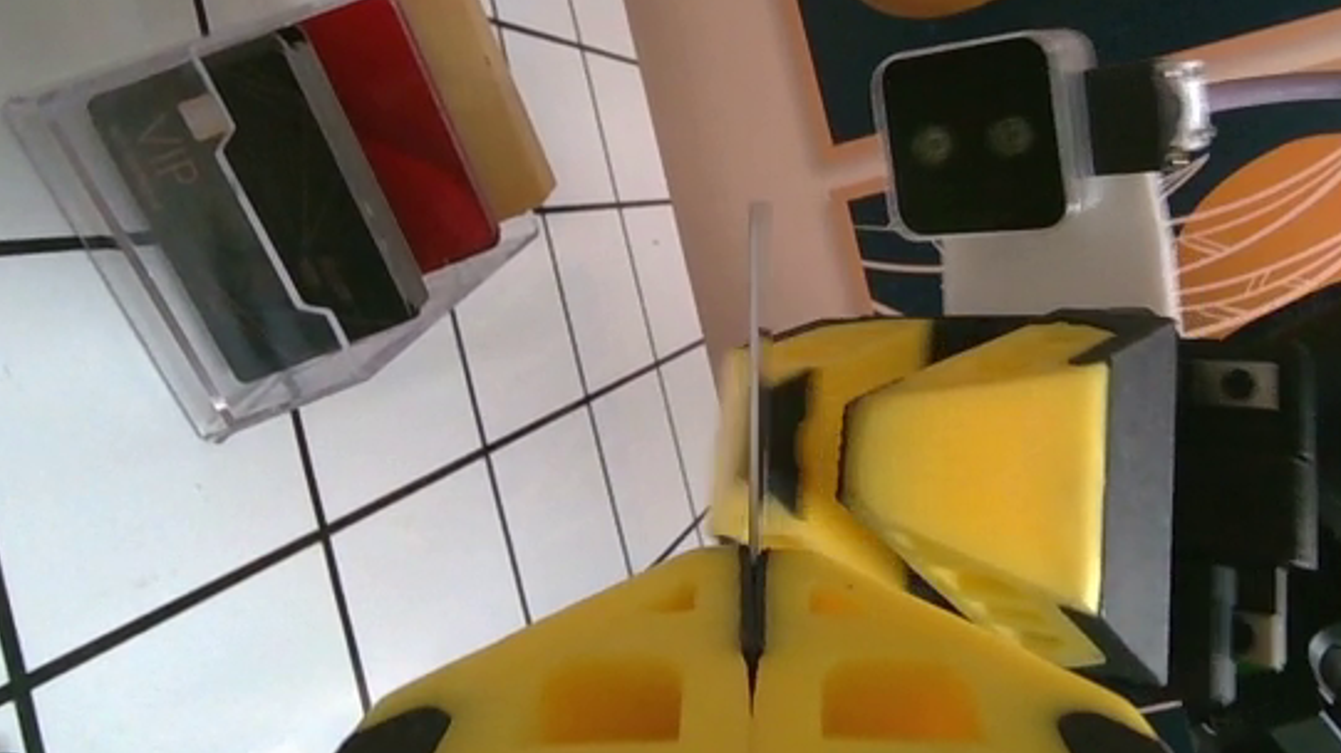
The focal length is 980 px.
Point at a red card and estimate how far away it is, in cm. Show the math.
Pixel: (365, 45)
Endpoints: (344, 5), (468, 256)
Span in pixels = sqrt((468 - 344)**2 + (256 - 5)**2) = 280 px
Physical span ~ 8.5 cm
Distance from the camera = focal length * physical span / span in pixels = 980 * 8.5 / 280 = 29.8 cm
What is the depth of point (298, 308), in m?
0.277
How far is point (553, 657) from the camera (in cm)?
7.0
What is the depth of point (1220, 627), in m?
0.169
